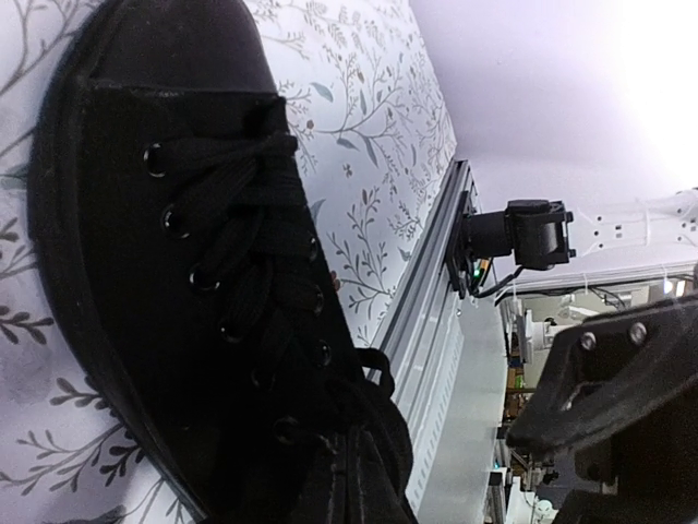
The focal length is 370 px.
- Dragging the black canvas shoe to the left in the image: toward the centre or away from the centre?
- away from the centre
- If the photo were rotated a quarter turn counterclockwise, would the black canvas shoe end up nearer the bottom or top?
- bottom
